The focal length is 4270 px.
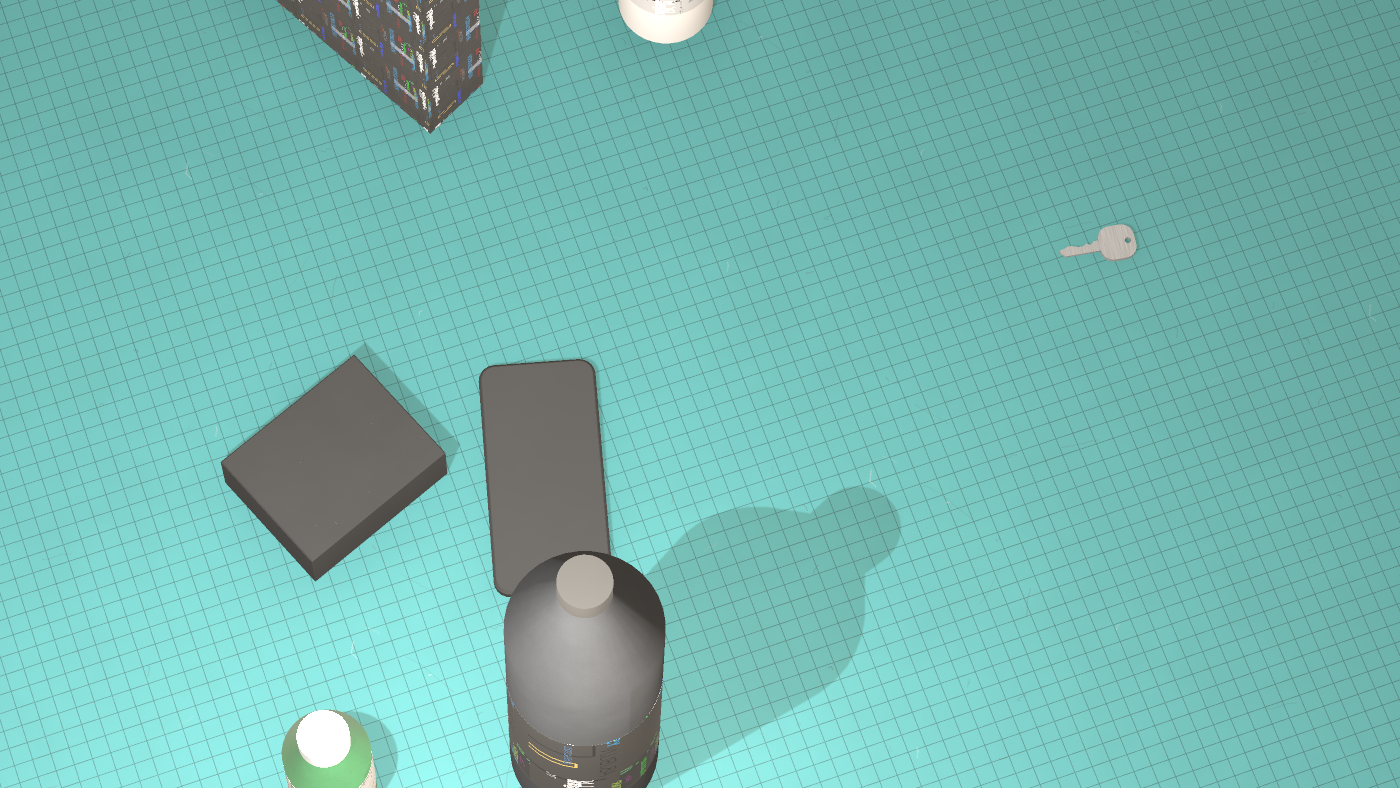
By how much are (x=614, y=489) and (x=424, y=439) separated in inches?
4.79

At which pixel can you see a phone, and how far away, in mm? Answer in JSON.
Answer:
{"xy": [542, 465], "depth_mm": 2587}

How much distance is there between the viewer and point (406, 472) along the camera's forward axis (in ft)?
8.370

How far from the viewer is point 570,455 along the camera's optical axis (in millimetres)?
2589

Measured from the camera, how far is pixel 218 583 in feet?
8.409

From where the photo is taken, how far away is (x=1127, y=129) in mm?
2686

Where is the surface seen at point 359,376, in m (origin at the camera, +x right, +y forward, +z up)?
(-0.205, 2.572, 0.011)

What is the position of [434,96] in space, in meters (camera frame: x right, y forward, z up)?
(-0.164, 2.630, 0.183)

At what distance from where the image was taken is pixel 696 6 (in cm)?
266.5

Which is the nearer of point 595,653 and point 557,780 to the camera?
point 595,653

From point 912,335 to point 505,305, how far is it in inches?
9.90

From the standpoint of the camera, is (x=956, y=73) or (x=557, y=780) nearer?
(x=557, y=780)

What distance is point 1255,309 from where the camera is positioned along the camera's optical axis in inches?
104.12

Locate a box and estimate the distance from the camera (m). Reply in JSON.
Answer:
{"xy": [334, 467], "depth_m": 2.551}

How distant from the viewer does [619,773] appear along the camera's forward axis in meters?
2.441

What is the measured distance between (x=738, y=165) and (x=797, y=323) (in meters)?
0.112

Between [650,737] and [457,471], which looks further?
[457,471]

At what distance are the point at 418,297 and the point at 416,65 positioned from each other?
0.146 metres

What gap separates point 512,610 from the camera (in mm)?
2309
